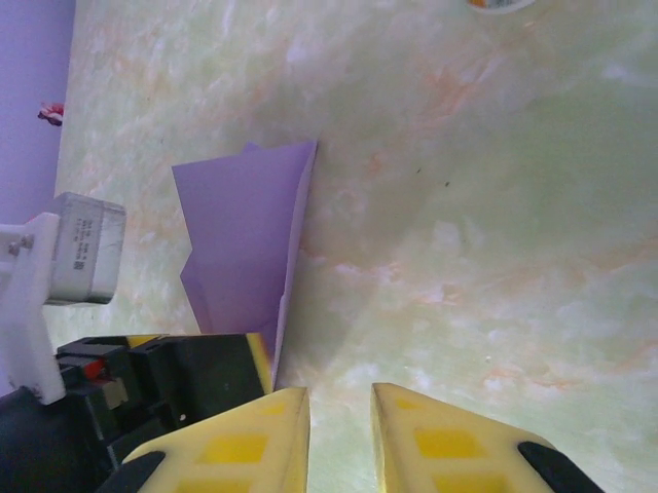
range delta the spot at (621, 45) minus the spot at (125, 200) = -26.3 cm
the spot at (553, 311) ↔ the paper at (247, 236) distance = 17.1 cm
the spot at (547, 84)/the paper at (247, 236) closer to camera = the spot at (547, 84)
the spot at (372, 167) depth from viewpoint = 21.4 cm
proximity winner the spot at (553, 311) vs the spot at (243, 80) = the spot at (553, 311)
